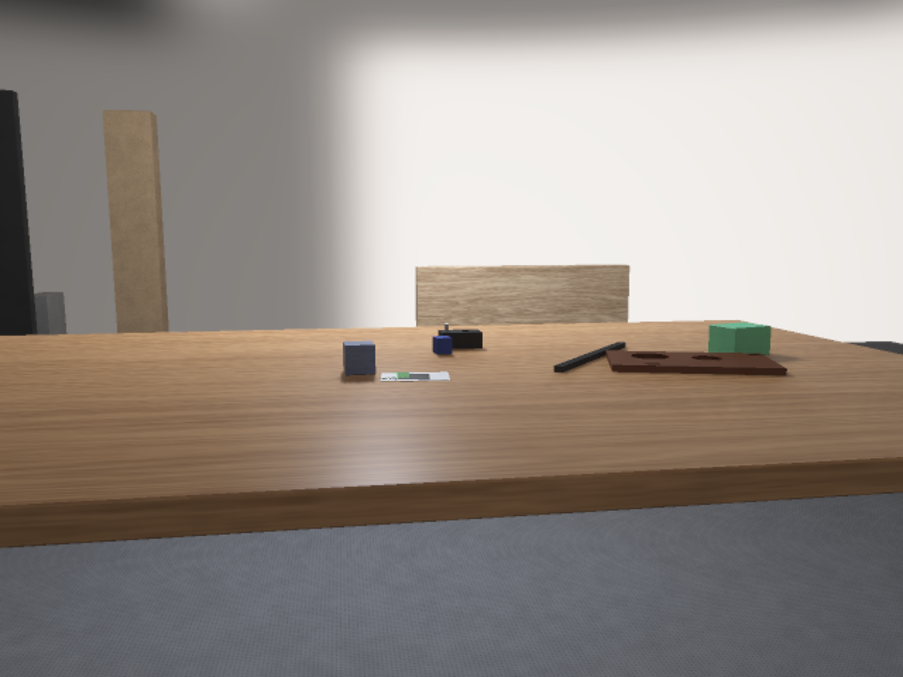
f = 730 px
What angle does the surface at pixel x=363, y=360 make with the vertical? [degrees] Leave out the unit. 0
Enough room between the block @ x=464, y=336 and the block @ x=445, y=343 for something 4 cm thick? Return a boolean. False
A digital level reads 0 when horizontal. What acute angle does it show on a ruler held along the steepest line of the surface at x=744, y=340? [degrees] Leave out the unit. 90
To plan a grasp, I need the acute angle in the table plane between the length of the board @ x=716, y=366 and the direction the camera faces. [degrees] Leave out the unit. 82
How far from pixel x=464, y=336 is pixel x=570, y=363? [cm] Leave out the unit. 22
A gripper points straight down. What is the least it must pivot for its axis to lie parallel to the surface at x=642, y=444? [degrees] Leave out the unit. 90
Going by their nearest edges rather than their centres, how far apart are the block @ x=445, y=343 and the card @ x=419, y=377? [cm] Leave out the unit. 14
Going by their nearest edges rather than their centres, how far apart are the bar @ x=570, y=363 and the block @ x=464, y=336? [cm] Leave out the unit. 18
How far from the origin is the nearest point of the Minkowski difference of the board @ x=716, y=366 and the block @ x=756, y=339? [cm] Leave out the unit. 1
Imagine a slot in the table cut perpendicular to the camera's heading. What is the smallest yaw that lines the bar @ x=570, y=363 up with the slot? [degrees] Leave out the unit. 58
